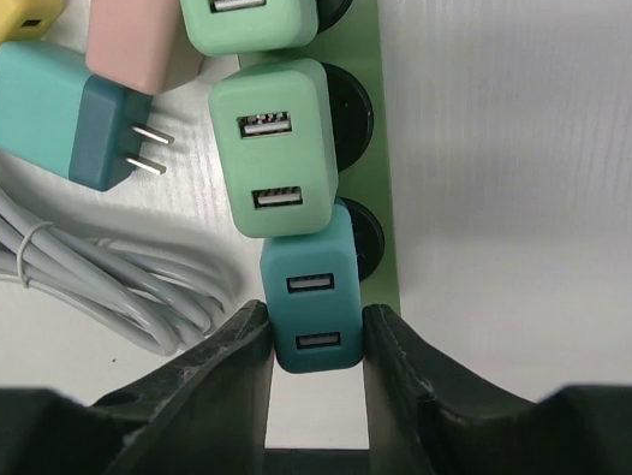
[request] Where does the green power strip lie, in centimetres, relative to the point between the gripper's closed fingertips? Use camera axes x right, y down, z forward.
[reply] (1.0, -8.2, -0.4)
